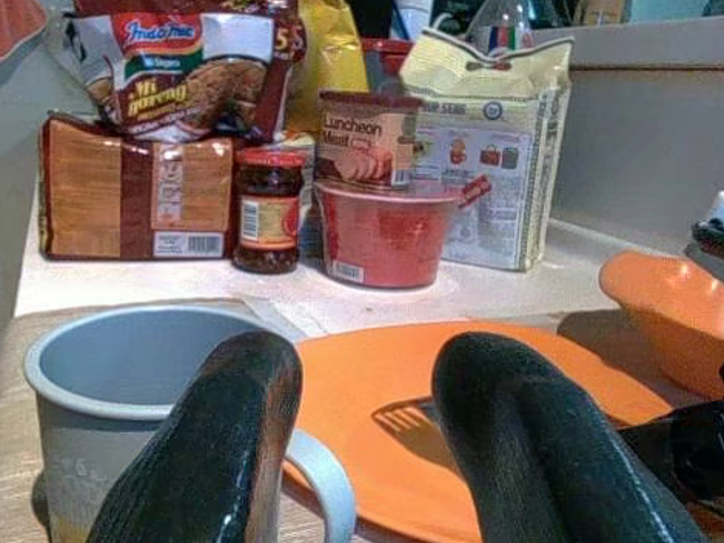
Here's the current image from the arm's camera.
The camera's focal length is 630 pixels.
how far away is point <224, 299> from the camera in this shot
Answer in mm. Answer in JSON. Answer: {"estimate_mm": 469}
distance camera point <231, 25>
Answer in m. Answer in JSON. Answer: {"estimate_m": 0.506}
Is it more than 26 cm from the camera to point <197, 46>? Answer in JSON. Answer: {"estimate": true}
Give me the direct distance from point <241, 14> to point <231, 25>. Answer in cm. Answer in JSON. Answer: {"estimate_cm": 1.2}
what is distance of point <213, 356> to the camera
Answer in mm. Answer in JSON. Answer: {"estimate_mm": 90}
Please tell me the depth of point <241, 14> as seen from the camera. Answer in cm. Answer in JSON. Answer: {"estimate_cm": 51.0}
